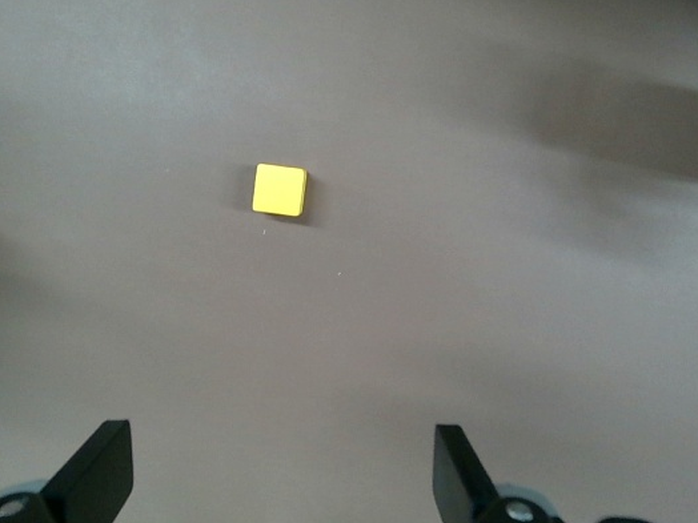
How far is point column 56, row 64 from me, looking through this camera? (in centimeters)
Roughly 55.5 centimeters from the viewpoint.
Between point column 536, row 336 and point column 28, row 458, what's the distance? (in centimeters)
Roughly 63.8 centimeters in a straight line.
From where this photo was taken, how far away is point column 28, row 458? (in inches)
Somewhere near 24.5 inches.
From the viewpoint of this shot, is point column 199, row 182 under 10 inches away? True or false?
false
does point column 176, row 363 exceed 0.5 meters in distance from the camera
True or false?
true
